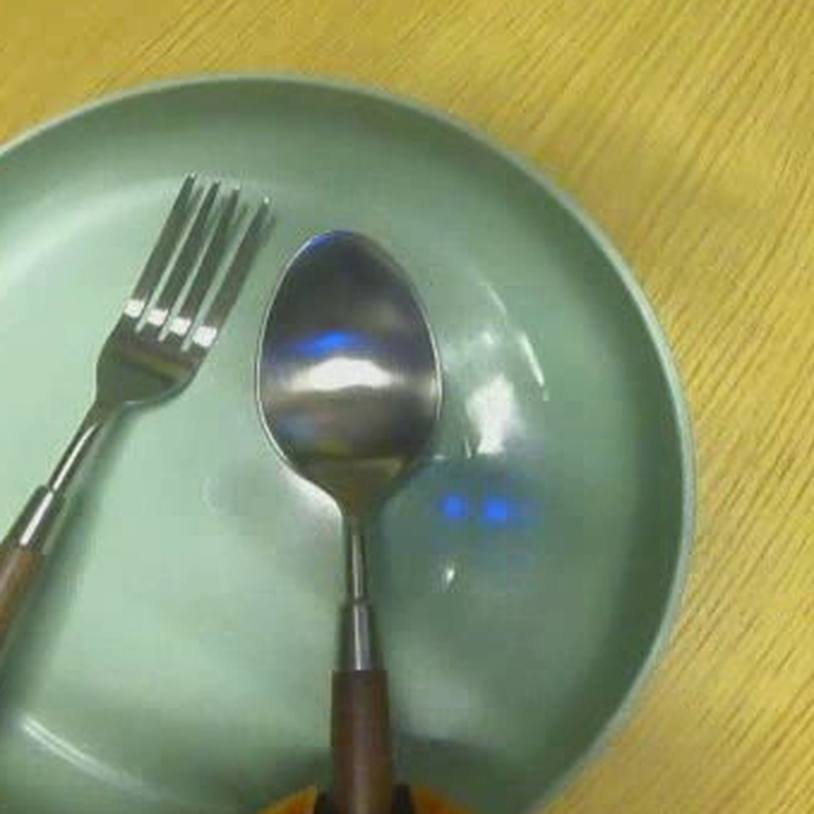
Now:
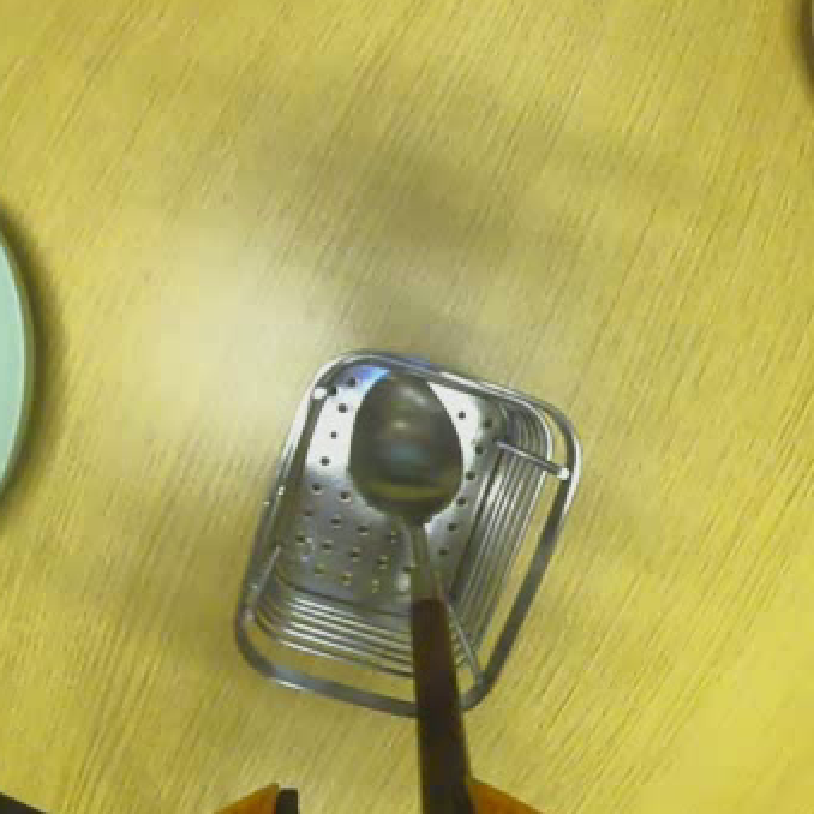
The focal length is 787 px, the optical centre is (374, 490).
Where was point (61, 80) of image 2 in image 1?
[664, 112]
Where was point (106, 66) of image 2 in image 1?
[731, 116]
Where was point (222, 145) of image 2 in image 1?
out of view
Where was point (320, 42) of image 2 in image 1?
out of view
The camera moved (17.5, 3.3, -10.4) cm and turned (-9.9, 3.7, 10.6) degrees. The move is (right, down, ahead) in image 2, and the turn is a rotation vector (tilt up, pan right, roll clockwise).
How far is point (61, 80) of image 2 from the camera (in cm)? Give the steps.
Same point in image 1: (664, 112)
Lens distortion: too large to triangulate
Depth by eye ~ 27.1 cm
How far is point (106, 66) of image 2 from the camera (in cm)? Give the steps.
Same point in image 1: (731, 116)
Lens distortion: too large to triangulate
Depth by eye ~ 27.0 cm
